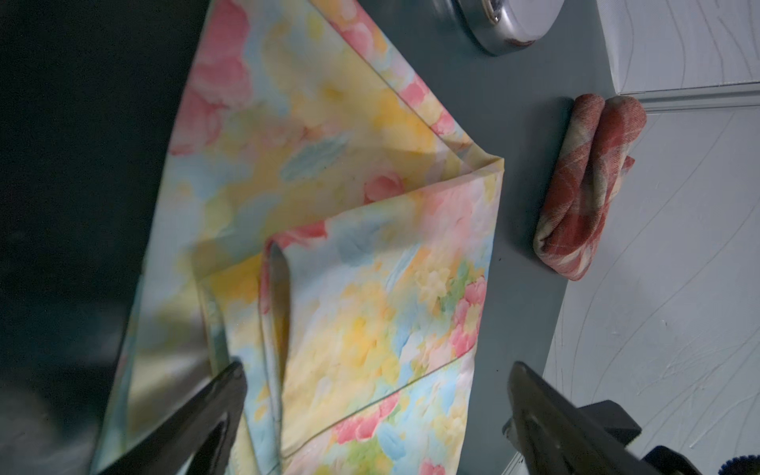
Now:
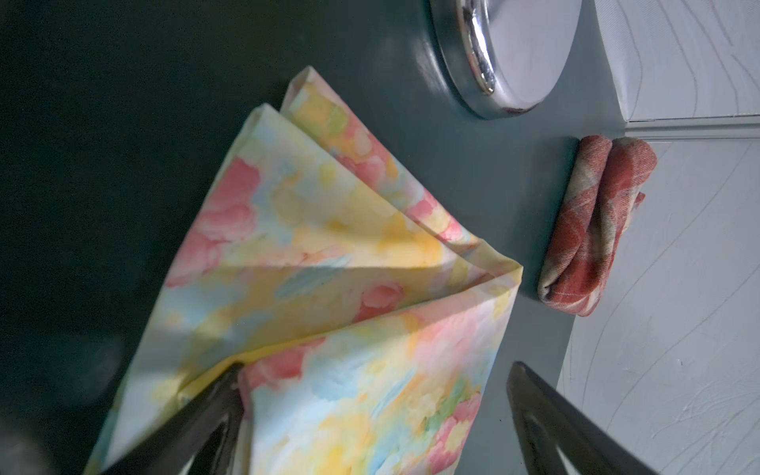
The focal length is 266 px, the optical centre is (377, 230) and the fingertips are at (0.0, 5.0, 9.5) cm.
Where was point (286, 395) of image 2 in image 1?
[316, 252]
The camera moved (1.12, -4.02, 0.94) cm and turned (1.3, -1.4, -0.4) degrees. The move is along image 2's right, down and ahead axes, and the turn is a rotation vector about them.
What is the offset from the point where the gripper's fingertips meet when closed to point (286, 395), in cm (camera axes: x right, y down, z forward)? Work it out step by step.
Same point in image 1: (316, 252)
Lens distortion: small
With the camera's turn undone = (316, 252) rotated by (-1.3, 1.4, 0.4) degrees = (323, 258)
Shift in y = 258 - 395 = -137 px
Pixels from centre = 258 - 230 = 28 px
Depth = (focal length · move down - pixels from centre · move ahead) / shift = (266 · (-4.02) - 28 · 0.94) / (-137) = (-1069.32 - 26.32) / (-137) = -1095.64 / (-137) = 8.0 cm
Right of the camera ≈ -2.8 cm
Down from the camera ≈ 4.7 cm
Offset = (right, down, depth) - fingertips = (-2.8, 4.7, 8.0) - (0.0, 5.0, 9.5) = (-2.8, -0.3, -1.5) cm
Is that point where the fingertips would close? maybe
